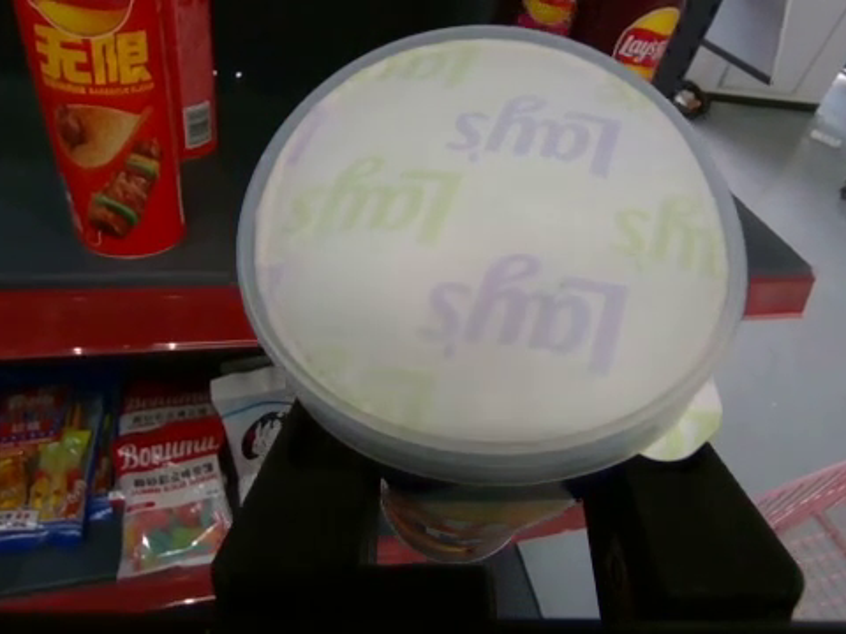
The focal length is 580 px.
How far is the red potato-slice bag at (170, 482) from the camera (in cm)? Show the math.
Real span: about 16.1 cm
Endpoints: (166, 426), (176, 565)
Span in the image = sqrt((176 - 166)^2 + (565 - 426)^2) = 139 px
Depth = focal length * real span / span in the image = 580 * 16.1 / 139 = 67.2 cm
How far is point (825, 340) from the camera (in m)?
2.144
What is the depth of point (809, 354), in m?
2.081
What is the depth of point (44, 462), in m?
0.669
